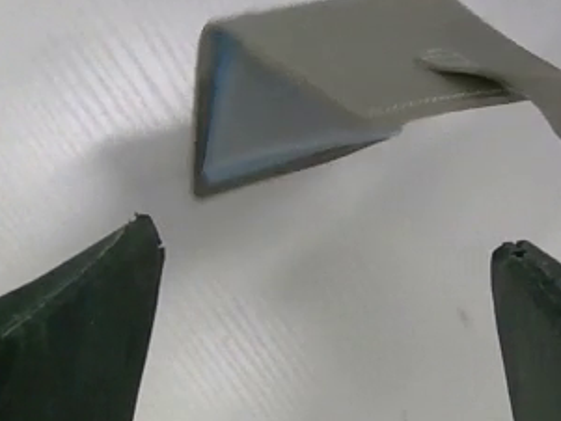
Operator: Which is closer to the camera if you compare pixel (481, 295) and pixel (94, 280)?
Robot: Pixel (94, 280).
Operator: Work out how far pixel (483, 399) is from the camera's viewpoint.
Robot: Looks like 38.9cm.
Operator: Straight-line distance, pixel (481, 334) to pixel (314, 38)?
Robot: About 23.0cm.
Operator: Determine whether pixel (558, 105) is positioned at a distance of less than 10cm from the camera.
Robot: no
Operator: Pixel (314, 38) or pixel (481, 334): which one is farther away from the camera?
Robot: Pixel (481, 334), by depth.
Operator: Looking at this photo, what's the depth of pixel (377, 64)?
Robot: Maybe 21.2cm.
Operator: how far between pixel (481, 295) and pixel (377, 64)
Robot: They're about 22.0cm apart.
Operator: What's the distance between pixel (94, 280) and pixel (558, 105)?
Robot: Just about 12.6cm.
